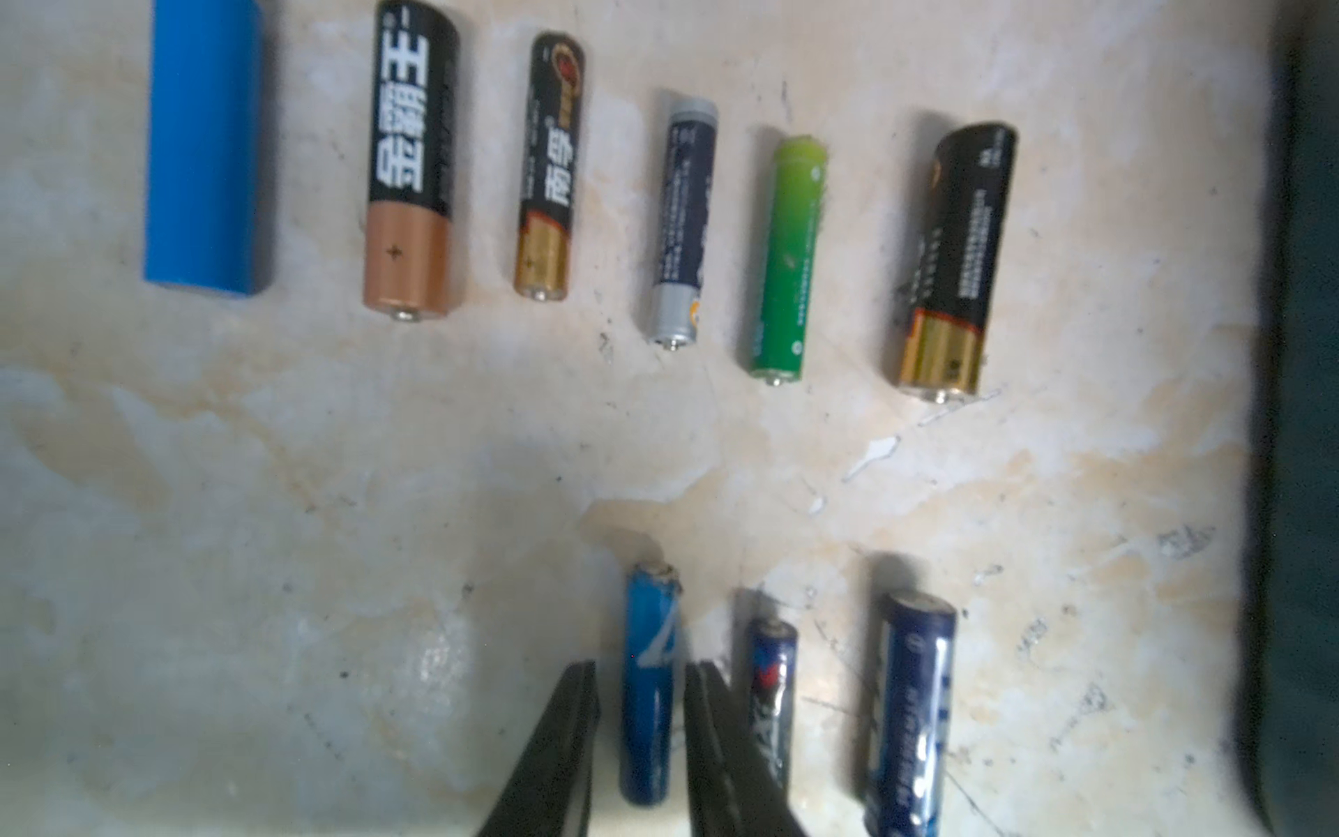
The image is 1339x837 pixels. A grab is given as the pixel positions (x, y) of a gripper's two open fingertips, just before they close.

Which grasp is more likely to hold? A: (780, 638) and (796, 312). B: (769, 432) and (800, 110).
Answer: B

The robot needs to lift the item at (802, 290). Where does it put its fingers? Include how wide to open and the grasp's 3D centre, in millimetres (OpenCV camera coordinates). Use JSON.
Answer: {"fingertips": [[771, 438], [789, 102]], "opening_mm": 63, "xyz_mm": [26, -28, 95]}

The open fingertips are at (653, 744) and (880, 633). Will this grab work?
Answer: No

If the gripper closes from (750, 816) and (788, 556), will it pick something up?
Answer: Yes

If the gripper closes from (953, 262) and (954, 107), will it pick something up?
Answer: No

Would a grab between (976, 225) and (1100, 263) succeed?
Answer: No

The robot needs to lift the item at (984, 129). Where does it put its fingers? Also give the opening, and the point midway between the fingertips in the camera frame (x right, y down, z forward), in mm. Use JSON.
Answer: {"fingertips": [[861, 257], [1011, 289]], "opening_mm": 34, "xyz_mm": [59, -28, 97]}

